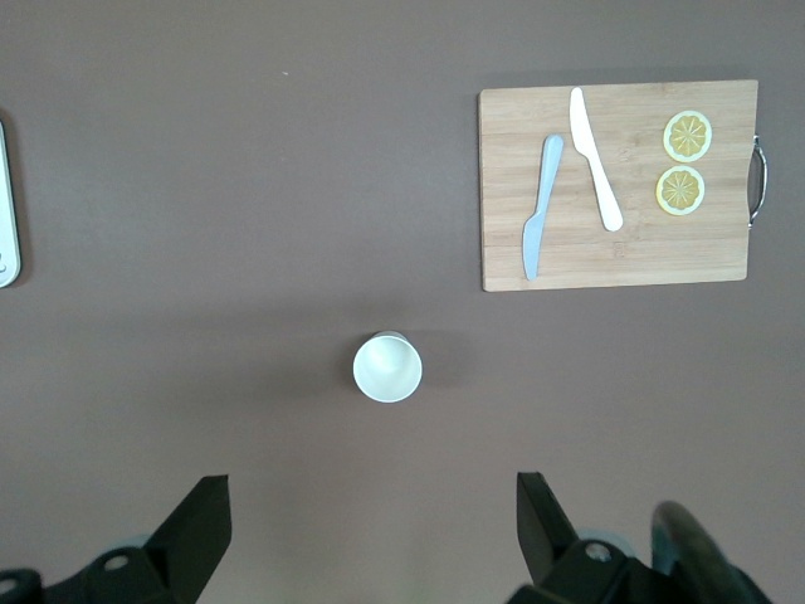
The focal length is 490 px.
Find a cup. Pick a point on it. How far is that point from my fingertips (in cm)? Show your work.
Where the fingertips would meet: pixel (373, 481), depth ≈ 16.4 cm
Cup: pixel (386, 368), depth ≈ 59.6 cm
Forward = object depth - fingertip depth = 59.6 - 16.4 = 43.2 cm
Right of the fingertips ≈ -1.2 cm
Down from the fingertips ≈ 1.8 cm
Straight-line distance = √(forward² + right² + down²) = √(43.2² + (-1.2)² + 1.8²) = 43.3 cm
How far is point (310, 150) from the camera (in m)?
0.59
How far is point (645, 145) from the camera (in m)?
0.59
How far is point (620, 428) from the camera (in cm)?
64.3
